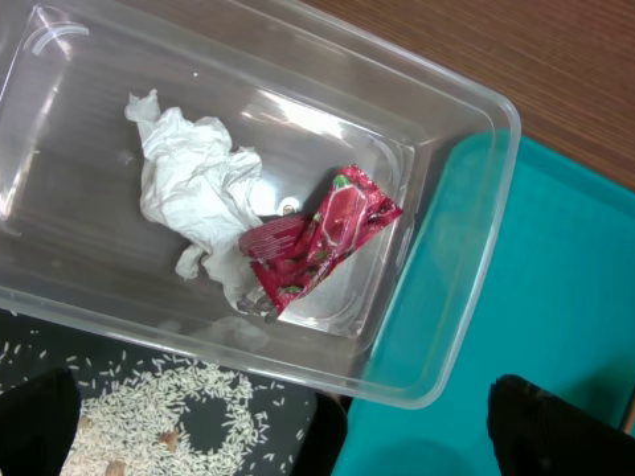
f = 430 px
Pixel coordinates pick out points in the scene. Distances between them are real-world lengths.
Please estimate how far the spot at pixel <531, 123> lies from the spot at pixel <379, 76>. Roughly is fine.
19 cm.
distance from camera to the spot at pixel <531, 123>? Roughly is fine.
38 cm.
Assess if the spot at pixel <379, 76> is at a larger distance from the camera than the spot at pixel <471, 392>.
No.
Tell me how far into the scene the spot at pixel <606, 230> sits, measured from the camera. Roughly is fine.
40 cm.
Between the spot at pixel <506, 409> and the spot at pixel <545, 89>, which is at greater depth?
The spot at pixel <545, 89>.
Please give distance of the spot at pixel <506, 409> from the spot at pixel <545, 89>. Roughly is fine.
37 cm.
